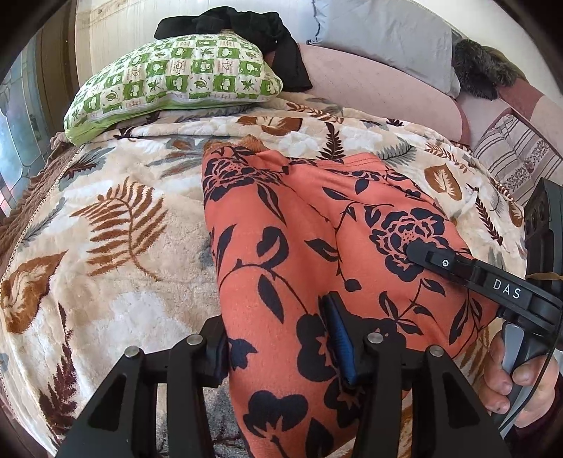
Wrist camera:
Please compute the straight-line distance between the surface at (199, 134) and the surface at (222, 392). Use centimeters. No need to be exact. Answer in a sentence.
The distance from the surface at (199, 134) to the surface at (222, 392) is 36 centimeters.
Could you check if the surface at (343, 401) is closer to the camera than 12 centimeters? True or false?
true
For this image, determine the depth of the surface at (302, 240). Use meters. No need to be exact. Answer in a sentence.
In this image, the depth of the surface at (302, 240) is roughly 0.13 meters.
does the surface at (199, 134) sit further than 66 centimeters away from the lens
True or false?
false
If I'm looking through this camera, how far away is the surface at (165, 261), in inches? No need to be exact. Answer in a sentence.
From where the picture was taken, the surface at (165, 261) is about 7 inches away.
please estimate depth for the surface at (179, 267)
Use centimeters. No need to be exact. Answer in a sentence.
In camera coordinates, the surface at (179, 267) has a depth of 17 centimeters.
